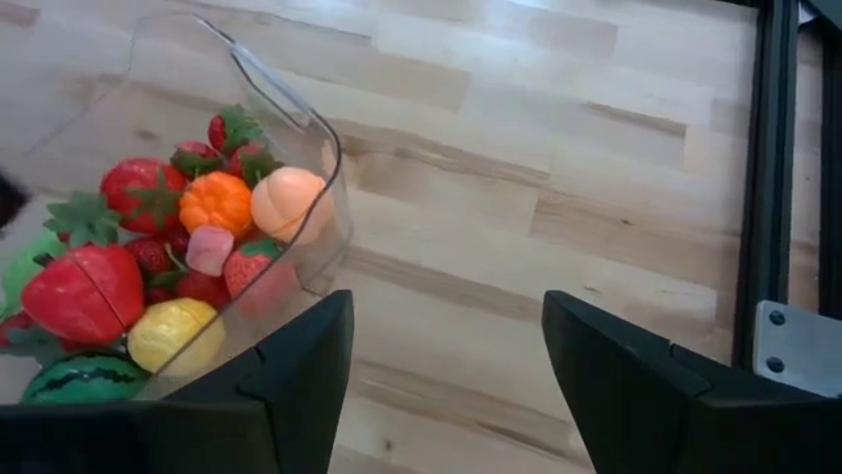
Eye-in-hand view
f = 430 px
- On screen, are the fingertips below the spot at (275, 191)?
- Yes.
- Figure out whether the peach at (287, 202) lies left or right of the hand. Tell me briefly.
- The peach at (287, 202) lies to the gripper's left.
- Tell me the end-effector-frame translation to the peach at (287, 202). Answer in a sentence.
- Move the gripper 9.9 cm left, 2.2 cm down and 17.7 cm forward.
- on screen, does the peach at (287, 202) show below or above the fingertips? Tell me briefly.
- The peach at (287, 202) appears above the fingertips in the photo.
